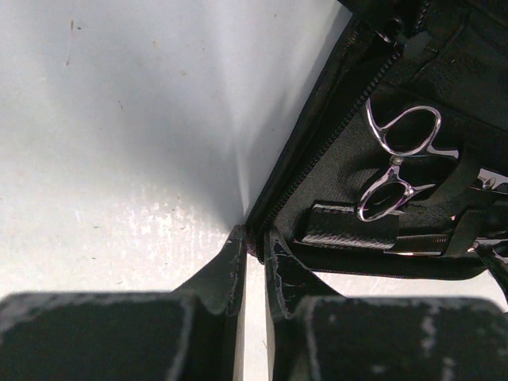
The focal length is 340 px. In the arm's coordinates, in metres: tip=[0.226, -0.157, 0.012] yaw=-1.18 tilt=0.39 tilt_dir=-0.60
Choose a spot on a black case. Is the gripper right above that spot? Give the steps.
Black case: at (494, 65)
Going straight down, the gripper lands at: (255, 227)
Error right in the picture ≈ 0.091 m
Error up in the picture ≈ 0.065 m
Picture right, in the arm's axes = (cos(yaw), sin(yaw)) = (cos(-1.18), sin(-1.18)) = (0.381, -0.925)
Picture up, in the arm's axes = (-sin(yaw), cos(yaw)) = (0.925, 0.381)
Move = error right * picture right + error up * picture up = 0.091 * (0.381, -0.925) + 0.065 * (0.925, 0.381) = (0.095, -0.059) m
Goal = tip + move = (0.226, -0.157) + (0.095, -0.059) = (0.321, -0.216) m
Length of the move = sqrt(0.095^2 + (-0.059)^2) = 0.112 m
Lined up (within 0.02 m)? 0.112 >= 0.02, so no
